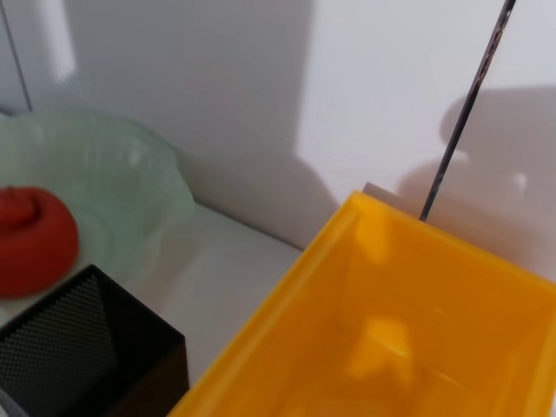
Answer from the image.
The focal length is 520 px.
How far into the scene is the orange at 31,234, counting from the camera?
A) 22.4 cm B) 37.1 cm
B
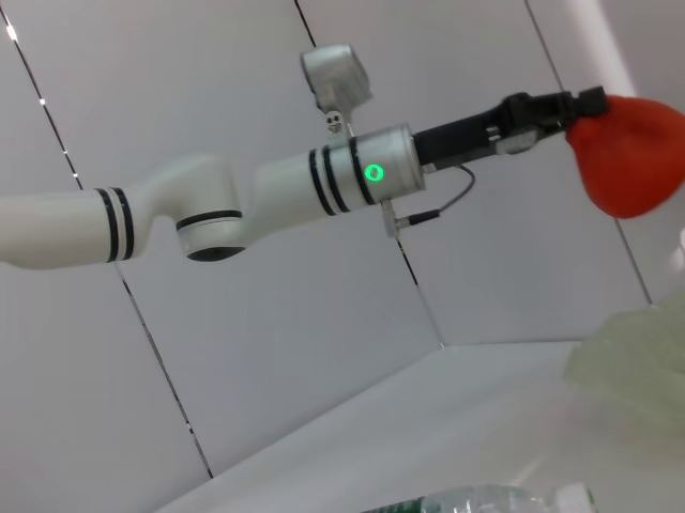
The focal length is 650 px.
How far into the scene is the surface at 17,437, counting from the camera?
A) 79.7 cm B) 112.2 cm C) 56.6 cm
A
